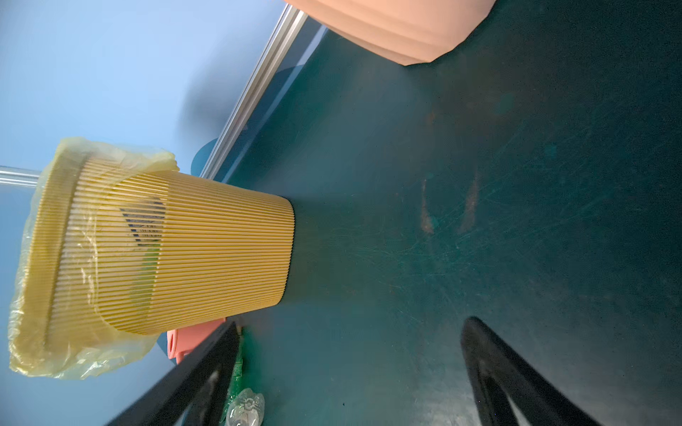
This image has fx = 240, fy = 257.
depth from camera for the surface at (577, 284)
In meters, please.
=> 0.160
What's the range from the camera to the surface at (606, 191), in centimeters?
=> 15.6
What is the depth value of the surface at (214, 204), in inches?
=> 14.1
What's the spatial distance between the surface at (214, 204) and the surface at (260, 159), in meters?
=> 0.284
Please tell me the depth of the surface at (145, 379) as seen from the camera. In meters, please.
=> 0.636
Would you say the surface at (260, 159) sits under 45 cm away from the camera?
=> no
